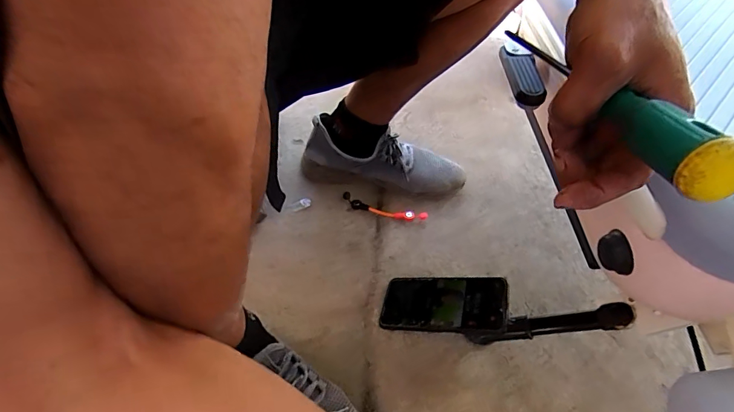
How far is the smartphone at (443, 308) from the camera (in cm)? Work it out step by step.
Edge pixels: (382, 305), (508, 305)
Actual size across the line of sight ≈ 15.9 cm
Apparent size = 508 - 382 = 126 px
Focal length ≈ 420 px
Depth = focal length * actual size / apparent size = 420 * 15.9 / 126 = 53.0 cm
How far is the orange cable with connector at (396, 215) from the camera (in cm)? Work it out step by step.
Edge pixels: (342, 197), (425, 219)
Actual size across the line of sight ≈ 14.1 cm
Apparent size = sqrt((425 - 342)^2 + (219 - 197)^2) = 86 px
Depth = focal length * actual size / apparent size = 420 * 14.1 / 86 = 68.9 cm
